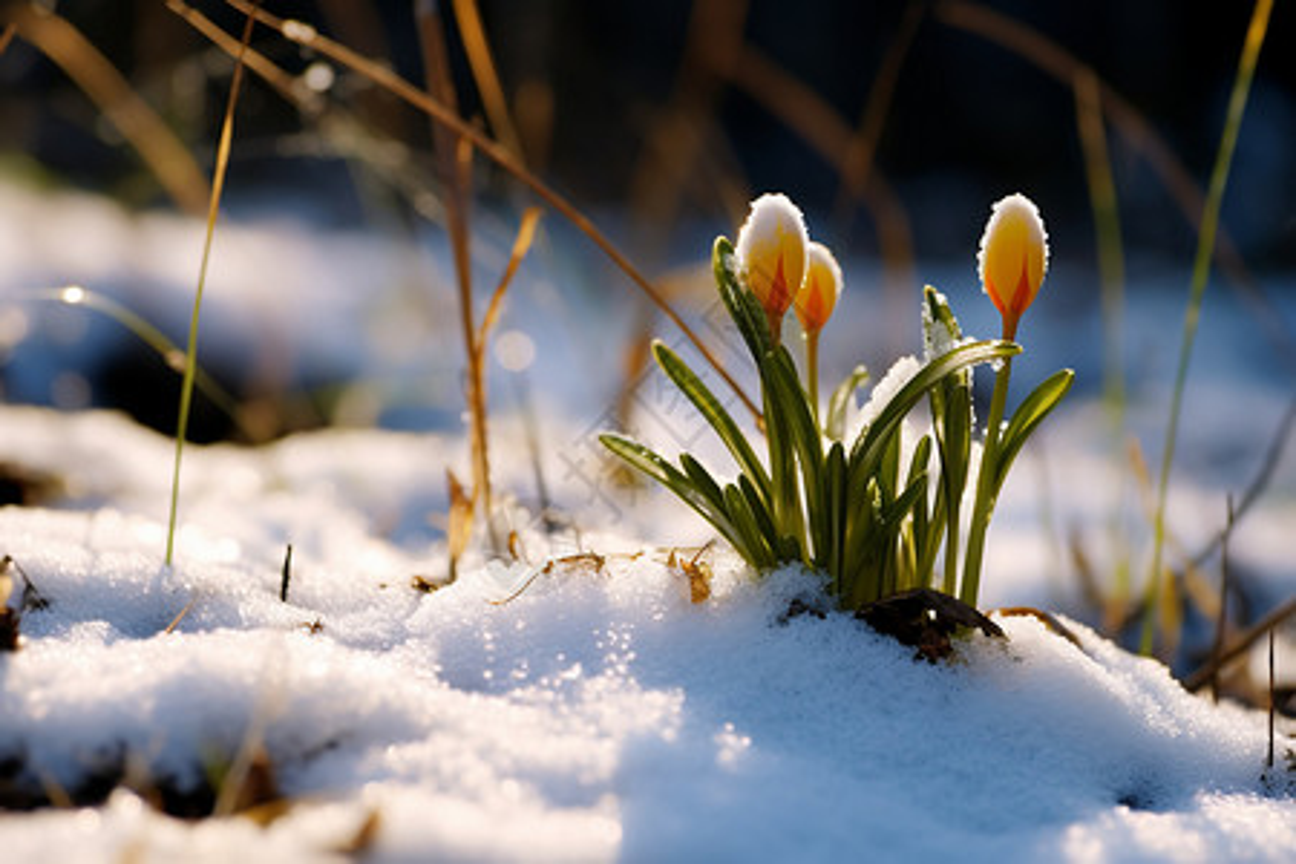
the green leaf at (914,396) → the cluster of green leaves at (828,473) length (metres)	0.026
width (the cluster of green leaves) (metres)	0.081
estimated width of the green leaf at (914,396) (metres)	0.004
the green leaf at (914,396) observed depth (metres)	0.345
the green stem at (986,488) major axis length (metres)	0.050
